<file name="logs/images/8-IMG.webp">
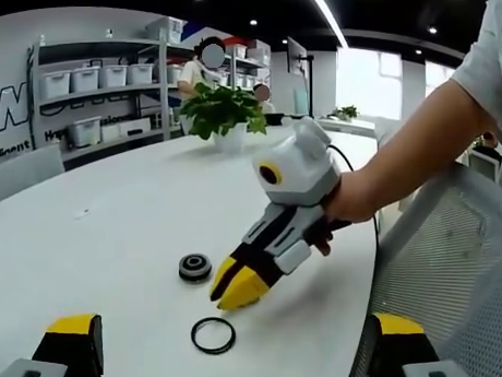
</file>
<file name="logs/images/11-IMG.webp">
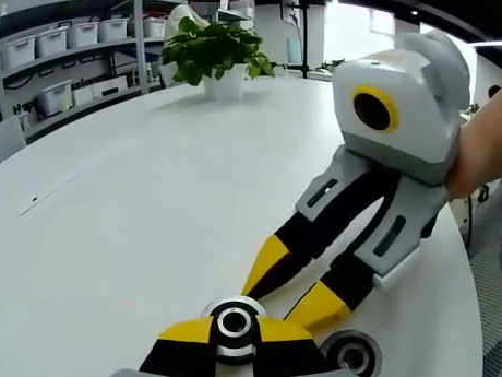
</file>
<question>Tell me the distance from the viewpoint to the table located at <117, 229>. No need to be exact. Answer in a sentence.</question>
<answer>From where the picture was taken, the table located at <117, 229> is about 0.20 m away.</answer>
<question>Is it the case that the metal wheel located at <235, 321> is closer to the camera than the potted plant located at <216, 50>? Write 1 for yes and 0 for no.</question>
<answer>1</answer>
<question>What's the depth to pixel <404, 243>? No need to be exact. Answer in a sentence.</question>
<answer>The camera is separated from pixel <404, 243> by 0.09 m.</answer>
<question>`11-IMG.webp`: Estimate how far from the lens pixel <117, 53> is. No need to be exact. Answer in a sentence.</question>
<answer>The photo places pixel <117, 53> at a depth of 2.08 m.</answer>
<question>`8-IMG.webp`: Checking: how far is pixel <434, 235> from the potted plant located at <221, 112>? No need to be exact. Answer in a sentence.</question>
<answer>Between pixel <434, 235> and the potted plant located at <221, 112>, the distance is 0.81 m.</answer>
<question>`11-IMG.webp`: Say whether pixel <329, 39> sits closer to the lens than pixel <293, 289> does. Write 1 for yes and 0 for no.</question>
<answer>0</answer>
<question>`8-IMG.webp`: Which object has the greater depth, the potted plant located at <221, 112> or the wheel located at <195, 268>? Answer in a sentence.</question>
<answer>Seen from the camera, of the potted plant located at <221, 112> and the wheel located at <195, 268> the further one is the potted plant.</answer>
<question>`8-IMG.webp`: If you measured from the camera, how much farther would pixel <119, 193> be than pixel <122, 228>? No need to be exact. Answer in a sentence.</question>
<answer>Compared with pixel <122, 228>, pixel <119, 193> is farther from the lens by 0.17 m.</answer>
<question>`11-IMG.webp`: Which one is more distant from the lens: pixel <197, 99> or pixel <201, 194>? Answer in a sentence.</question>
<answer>From the camera's viewpoint, the farther of pixel <197, 99> and pixel <201, 194> is pixel <197, 99>.</answer>
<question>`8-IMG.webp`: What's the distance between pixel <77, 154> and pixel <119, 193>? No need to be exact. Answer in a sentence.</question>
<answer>The vector from pixel <77, 154> to pixel <119, 193> has a length of 1.74 m.</answer>
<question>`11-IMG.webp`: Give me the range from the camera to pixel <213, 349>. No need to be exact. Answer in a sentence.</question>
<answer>The distance from the camera to pixel <213, 349> is 0.08 m.</answer>
